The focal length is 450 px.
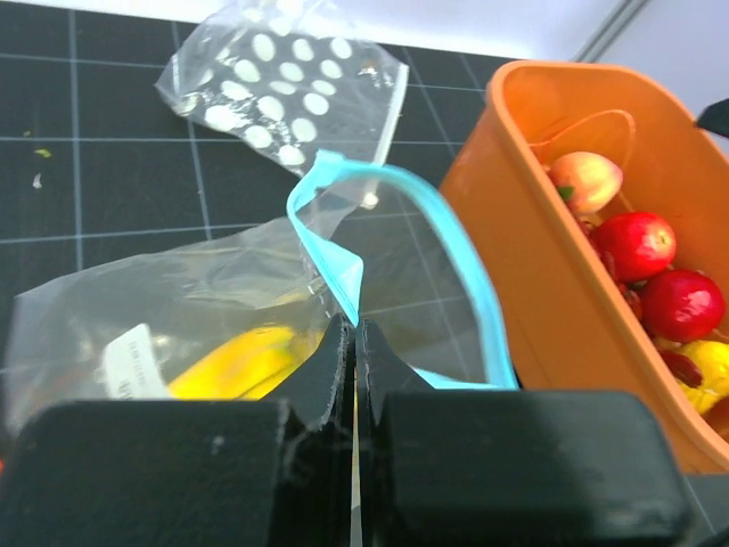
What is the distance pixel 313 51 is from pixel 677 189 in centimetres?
45.7

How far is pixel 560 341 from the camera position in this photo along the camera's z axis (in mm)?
351

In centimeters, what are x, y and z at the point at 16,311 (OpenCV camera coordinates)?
(-25.9, 2.7, 32.8)

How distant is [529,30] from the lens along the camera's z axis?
738 mm

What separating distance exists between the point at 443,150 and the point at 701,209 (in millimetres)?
292

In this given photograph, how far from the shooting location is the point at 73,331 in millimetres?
332

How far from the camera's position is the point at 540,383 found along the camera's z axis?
1.259 feet

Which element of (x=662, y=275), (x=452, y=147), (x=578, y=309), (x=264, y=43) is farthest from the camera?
(x=452, y=147)

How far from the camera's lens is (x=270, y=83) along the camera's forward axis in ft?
1.661

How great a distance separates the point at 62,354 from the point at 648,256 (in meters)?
0.542

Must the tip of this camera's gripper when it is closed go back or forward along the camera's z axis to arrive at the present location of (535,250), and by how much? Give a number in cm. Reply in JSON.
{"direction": "forward", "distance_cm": 20.5}

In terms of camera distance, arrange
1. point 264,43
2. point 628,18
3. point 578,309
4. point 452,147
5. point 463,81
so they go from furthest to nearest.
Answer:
point 628,18 → point 463,81 → point 452,147 → point 264,43 → point 578,309

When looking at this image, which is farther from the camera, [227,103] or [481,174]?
[227,103]

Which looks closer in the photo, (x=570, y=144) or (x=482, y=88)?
(x=570, y=144)

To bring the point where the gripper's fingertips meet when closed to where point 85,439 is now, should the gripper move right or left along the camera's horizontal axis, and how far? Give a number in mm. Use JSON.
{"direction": "left", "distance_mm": 17}

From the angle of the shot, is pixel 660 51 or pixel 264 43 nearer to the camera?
pixel 264 43

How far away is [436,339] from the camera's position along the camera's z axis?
0.439 metres

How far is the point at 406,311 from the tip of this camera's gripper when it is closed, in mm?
299

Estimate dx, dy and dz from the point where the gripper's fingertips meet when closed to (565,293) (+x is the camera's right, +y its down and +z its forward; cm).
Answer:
(15.3, -0.5, 18.5)

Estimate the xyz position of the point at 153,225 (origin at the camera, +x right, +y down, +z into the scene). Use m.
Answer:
(-0.189, -0.045, 0.397)

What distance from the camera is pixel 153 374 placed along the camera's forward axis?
0.323m

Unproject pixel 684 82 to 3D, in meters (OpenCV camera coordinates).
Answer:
(0.497, -0.301, 0.689)

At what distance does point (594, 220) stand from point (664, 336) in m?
0.170

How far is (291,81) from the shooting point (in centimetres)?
52.4

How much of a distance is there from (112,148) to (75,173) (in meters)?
0.042

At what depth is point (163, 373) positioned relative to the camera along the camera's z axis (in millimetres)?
326

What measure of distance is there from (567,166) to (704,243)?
0.535 ft
